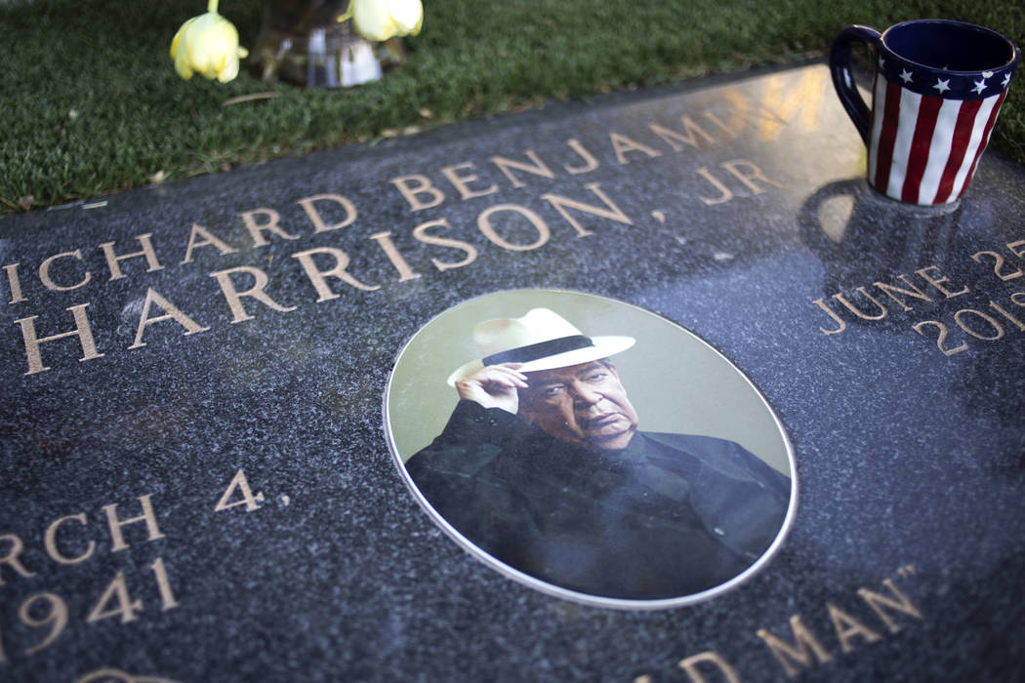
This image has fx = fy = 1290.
Question: Range to the mug handle?
[A] 40.1 centimeters
[B] 77.5 centimeters
[C] 149.7 centimeters
[D] 289.1 centimeters
Answer: B

Question: Tell me: the american flag mug or the oval photo plaque, which is nearer the camera?
[A] the oval photo plaque
[B] the american flag mug
Answer: A

Question: Does the american flag mug measure less than 7 centimeters from side to side?
[A] Yes
[B] No
Answer: B

Question: What's the actual width across the mug handle?
[A] 4.7 centimeters
[B] 3.2 centimeters
Answer: B

